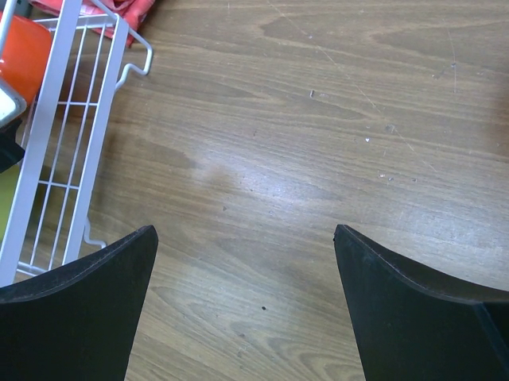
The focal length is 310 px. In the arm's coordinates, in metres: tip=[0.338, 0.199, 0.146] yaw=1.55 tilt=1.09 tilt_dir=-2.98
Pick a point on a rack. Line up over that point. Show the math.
Rack: at (43, 126)
Going straight down, the gripper lands at: (298, 241)
Gap right in the image ≈ -0.178 m
Gap up in the image ≈ 0.089 m
Image right, in the arm's axes = (cos(yaw), sin(yaw)) = (cos(1.55), sin(1.55)) = (0.021, 1.000)
Image up, in the arm's axes = (-sin(yaw), cos(yaw)) = (-1.000, 0.021)
Move = gap right × image right + gap up × image up = -0.178 × (0.021, 1.000) + 0.089 × (-1.000, 0.021) = (-0.093, -0.176) m
Target = tip + move = (0.338, 0.199) + (-0.093, -0.176) = (0.245, 0.023) m
Distance to move = √((-0.093)² + (-0.176)²) = 0.199 m
Lined up before the move (within 0.02 m)? 0.199 ≥ 0.02, so no
